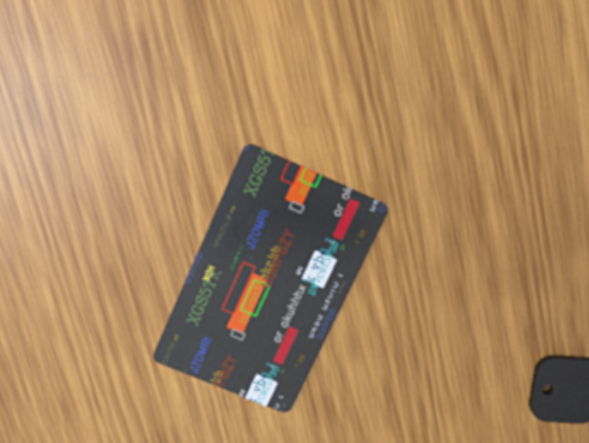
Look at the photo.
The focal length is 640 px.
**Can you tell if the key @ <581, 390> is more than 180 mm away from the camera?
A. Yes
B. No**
A

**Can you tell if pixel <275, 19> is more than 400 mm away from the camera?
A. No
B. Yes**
A

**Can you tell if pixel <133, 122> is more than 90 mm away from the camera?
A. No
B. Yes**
B

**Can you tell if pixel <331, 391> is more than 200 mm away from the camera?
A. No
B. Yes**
B

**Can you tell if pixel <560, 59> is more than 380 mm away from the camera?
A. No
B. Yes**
A

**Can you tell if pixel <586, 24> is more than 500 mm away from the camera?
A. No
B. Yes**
A

